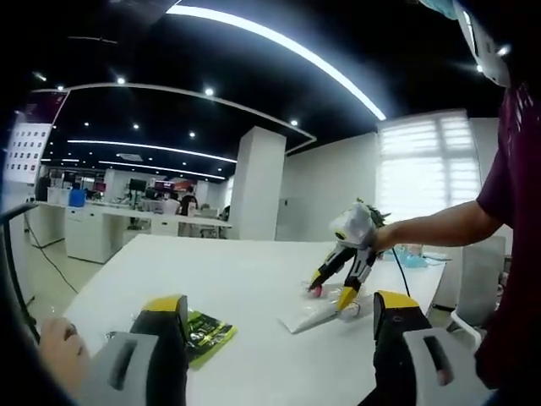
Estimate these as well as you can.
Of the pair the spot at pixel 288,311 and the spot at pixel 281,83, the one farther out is the spot at pixel 281,83.
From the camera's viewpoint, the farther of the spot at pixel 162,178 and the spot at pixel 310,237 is the spot at pixel 162,178.
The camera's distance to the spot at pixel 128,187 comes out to 4.0m.
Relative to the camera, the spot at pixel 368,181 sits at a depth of 2.6m.
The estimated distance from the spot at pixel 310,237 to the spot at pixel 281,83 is 2.8m.
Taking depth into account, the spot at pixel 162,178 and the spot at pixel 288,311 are 6.7m apart.
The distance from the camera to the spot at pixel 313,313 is 0.3m.
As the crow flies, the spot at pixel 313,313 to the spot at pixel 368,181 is 2.7m.
